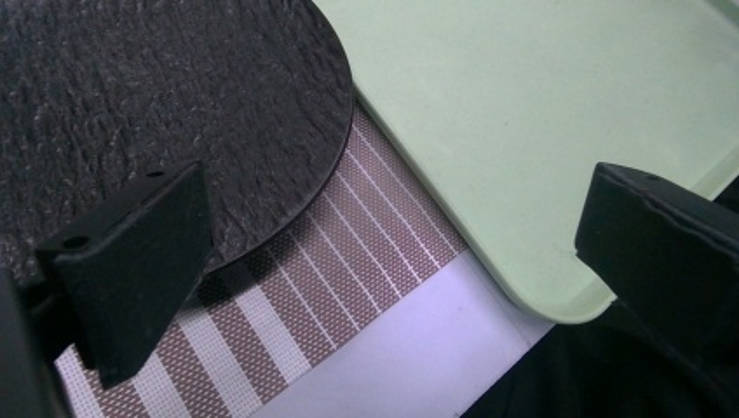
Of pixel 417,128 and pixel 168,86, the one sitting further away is pixel 417,128.
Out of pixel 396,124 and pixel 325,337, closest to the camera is pixel 325,337.
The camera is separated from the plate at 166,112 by 17.8 centimeters.
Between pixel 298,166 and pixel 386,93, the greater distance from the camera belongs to pixel 386,93.
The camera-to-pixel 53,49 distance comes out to 18.1 centimeters.
